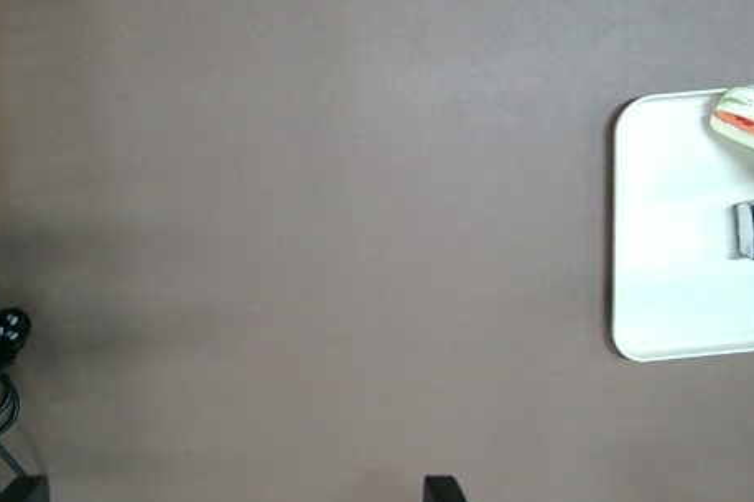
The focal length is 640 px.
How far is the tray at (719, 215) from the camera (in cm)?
62.8
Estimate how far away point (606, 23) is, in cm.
57.3
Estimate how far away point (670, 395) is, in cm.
64.9
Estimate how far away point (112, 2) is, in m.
0.566
